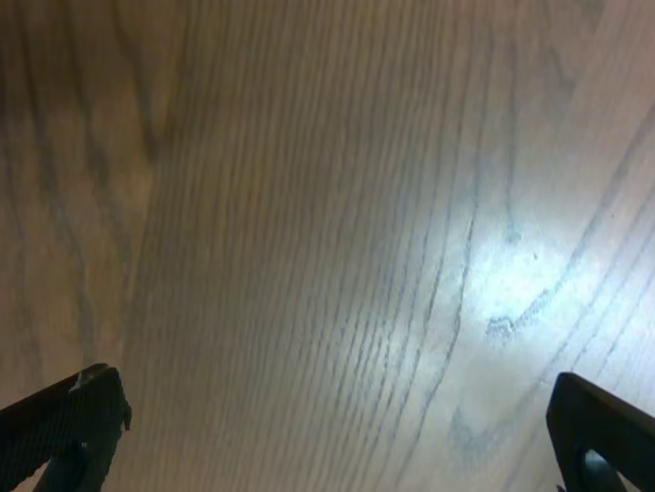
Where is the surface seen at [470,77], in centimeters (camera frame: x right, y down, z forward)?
(6.6, -7.8, 20.2)

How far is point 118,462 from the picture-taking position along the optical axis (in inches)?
9.01

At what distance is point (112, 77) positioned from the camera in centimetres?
18.3

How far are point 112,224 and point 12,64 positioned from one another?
7.3cm

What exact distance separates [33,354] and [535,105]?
0.873 feet

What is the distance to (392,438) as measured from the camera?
0.812 feet

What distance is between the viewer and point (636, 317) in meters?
0.25

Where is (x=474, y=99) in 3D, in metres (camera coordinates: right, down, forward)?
(0.068, -0.068, 0.205)

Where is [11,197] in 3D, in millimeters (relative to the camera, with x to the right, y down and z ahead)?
(-136, -21, 190)

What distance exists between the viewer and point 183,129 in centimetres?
19.2

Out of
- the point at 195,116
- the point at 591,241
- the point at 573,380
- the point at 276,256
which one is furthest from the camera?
the point at 591,241

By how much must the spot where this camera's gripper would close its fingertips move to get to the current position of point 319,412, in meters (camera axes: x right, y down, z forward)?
(-0.004, 0.054, 0.142)

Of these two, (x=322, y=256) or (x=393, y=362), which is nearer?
(x=322, y=256)

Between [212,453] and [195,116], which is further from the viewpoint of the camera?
[212,453]

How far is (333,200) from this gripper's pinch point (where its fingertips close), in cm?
12.7

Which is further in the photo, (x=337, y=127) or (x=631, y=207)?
(x=631, y=207)

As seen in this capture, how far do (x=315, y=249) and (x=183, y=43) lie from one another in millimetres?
106

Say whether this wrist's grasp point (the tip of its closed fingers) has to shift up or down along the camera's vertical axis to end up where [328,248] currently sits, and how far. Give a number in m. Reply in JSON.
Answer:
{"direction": "up", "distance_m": 0.033}

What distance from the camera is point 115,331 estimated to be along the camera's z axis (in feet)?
0.69

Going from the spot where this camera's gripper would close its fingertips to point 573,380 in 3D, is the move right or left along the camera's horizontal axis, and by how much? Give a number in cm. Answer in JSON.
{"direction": "right", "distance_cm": 4.9}

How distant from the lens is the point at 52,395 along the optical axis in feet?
0.25

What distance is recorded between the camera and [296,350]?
226mm

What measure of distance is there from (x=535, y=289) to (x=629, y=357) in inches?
3.16

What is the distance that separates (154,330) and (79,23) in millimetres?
136

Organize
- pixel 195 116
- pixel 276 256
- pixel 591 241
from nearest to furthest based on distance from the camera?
pixel 195 116 → pixel 276 256 → pixel 591 241

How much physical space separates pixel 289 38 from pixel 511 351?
0.20m

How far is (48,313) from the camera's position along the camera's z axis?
0.20 metres
